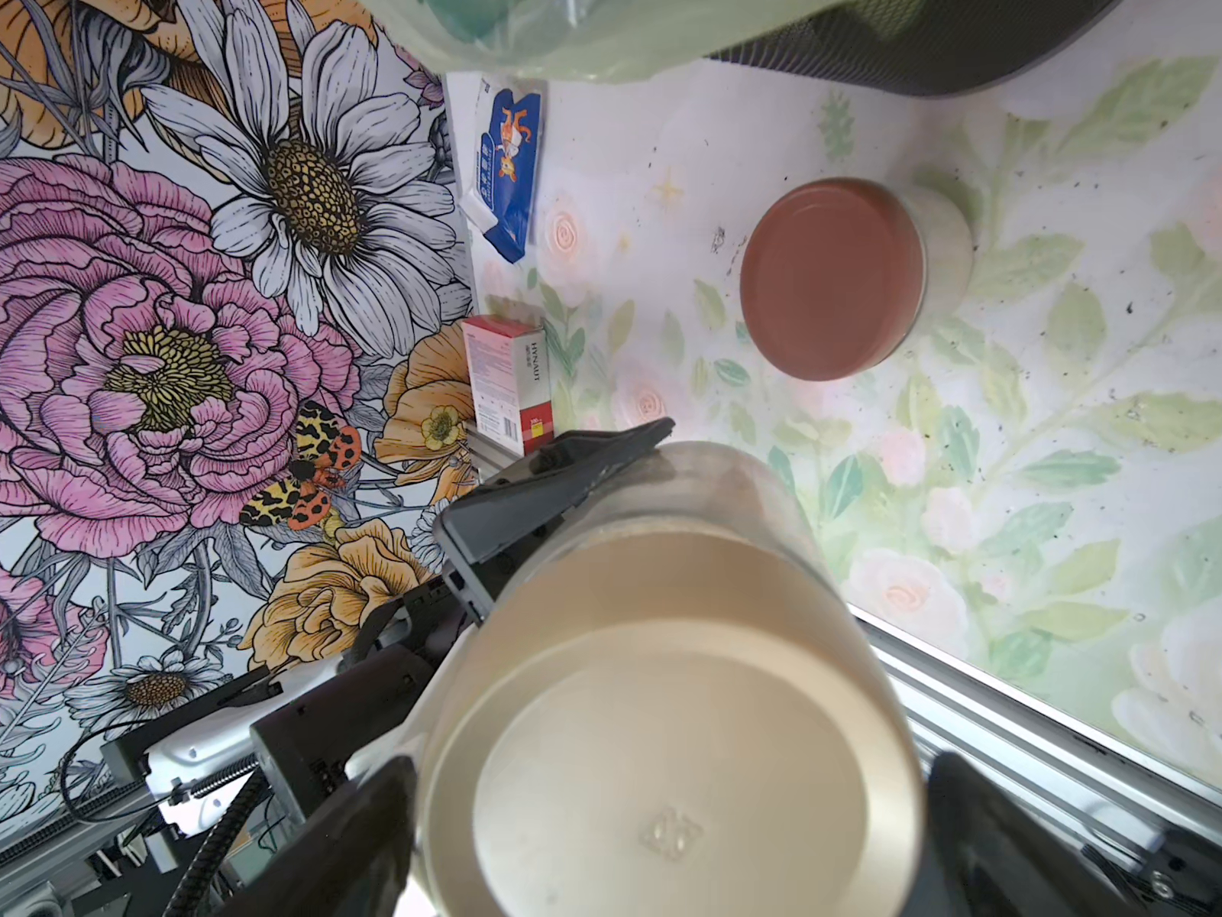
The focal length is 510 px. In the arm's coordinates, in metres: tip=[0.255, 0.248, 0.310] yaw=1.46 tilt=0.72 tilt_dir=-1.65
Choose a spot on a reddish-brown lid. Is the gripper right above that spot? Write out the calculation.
Reddish-brown lid: pixel (830, 277)
Spot straight below the gripper: (677, 772)
Error right in the picture ~ -0.068 m, ignoring height (the point only appears right of the landing spot because of the viewpoint)
Error up in the picture ~ 0.058 m
Picture right, in the arm's axes = (cos(yaw), sin(yaw)) = (cos(1.46), sin(1.46)) = (0.111, 0.994)
Picture up, in the arm's axes = (-sin(yaw), cos(yaw)) = (-0.994, 0.111)
Move = error right * picture right + error up * picture up = -0.068 * (0.111, 0.994) + 0.058 * (-0.994, 0.111) = (-0.065, -0.061) m
Goal = tip + move = (0.255, 0.248) + (-0.065, -0.061) = (0.190, 0.187) m
Distance to move = sqrt((-0.065)**2 + (-0.061)**2) = 0.089 m
Lined up (within 0.02 m)? 0.089 >= 0.02, so no
